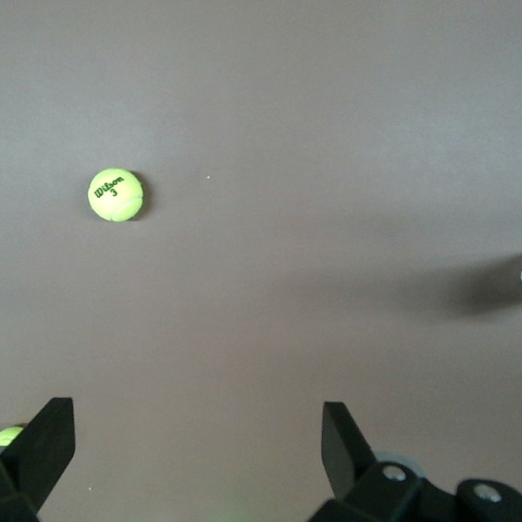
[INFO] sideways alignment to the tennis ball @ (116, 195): 13 cm to the left
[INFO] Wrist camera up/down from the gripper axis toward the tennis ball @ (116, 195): up
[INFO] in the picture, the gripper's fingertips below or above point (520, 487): above
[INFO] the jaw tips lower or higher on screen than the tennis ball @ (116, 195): lower
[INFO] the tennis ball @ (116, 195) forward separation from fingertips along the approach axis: 37 cm
